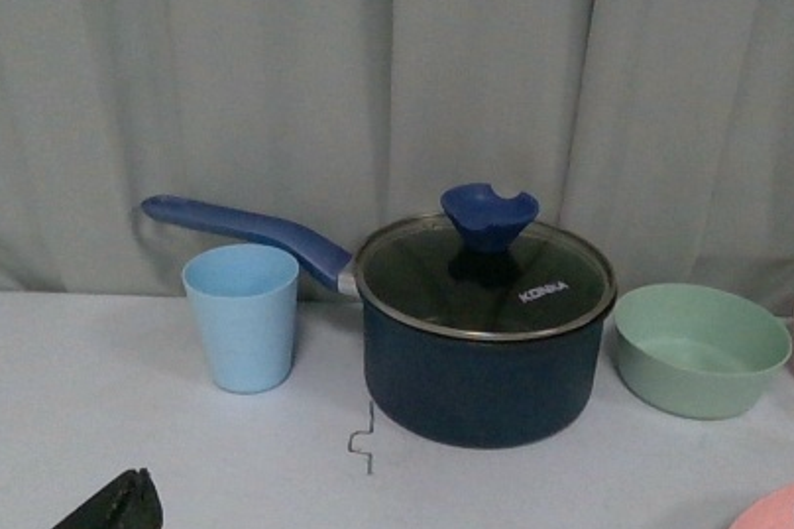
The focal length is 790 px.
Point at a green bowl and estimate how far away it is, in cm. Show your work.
Location: (702, 351)
Opposite edges: (618, 351), (791, 351)
Size in the image = 791 - 618 = 173 px
Real size ≈ 11.7 cm
Depth = focal length * real size / size in the image = 790 * 11.7 / 173 = 53.4 cm
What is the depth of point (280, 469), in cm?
48.3
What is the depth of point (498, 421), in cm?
48.6
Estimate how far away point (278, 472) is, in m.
0.480
